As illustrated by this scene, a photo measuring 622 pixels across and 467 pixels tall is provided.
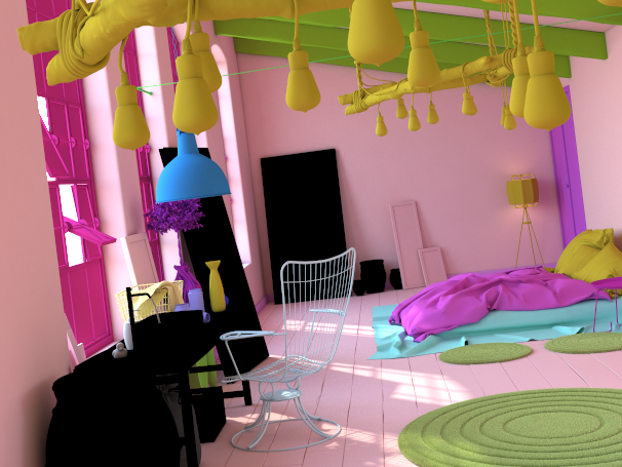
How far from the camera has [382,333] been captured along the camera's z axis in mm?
9974

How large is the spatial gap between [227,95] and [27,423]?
871cm

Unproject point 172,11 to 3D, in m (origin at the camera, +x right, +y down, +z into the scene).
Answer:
(-0.39, -0.63, 2.53)

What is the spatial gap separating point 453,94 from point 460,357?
638cm

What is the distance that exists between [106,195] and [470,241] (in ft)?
26.3

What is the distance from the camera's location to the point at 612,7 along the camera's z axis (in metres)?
7.84

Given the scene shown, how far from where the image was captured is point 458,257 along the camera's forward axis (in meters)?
13.7

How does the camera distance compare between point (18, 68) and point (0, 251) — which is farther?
point (18, 68)

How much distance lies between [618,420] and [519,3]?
3.86 metres

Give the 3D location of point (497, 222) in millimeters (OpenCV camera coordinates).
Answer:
(2765, -173, 13660)

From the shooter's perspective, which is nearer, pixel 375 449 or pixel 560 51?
pixel 375 449

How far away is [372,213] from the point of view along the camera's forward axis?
13786 mm

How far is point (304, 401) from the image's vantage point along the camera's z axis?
7235 millimetres

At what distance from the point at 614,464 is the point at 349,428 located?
197 centimetres

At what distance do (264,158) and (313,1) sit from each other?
1119cm

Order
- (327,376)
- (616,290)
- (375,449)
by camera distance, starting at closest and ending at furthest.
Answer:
(375,449) → (327,376) → (616,290)

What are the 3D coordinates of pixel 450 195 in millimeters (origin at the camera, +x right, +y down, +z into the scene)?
(2075, -572, 13684)

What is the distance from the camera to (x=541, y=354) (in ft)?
26.2

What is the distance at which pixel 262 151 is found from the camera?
13.8m

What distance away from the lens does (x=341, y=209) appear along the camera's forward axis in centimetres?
1359

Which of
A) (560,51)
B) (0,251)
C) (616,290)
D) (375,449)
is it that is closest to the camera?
(0,251)

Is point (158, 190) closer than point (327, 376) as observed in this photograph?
Yes

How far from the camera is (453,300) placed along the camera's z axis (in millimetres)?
9273
